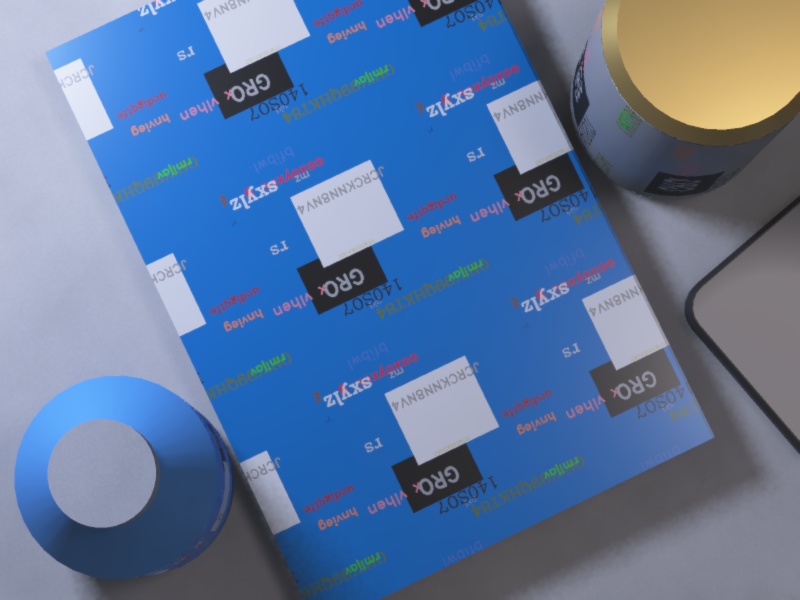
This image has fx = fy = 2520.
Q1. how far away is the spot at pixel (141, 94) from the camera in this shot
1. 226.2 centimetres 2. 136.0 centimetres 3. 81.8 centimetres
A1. 3

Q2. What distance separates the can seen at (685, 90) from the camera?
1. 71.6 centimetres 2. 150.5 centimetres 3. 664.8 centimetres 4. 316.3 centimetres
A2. 1

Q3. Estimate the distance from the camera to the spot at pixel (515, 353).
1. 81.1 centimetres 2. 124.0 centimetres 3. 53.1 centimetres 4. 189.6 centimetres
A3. 1

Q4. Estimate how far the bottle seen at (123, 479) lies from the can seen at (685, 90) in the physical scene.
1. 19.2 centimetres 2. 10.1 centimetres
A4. 1

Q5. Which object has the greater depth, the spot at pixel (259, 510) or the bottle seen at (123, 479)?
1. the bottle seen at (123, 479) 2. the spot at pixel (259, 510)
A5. 2

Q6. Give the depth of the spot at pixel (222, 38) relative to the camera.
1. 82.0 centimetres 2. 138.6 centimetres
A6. 1

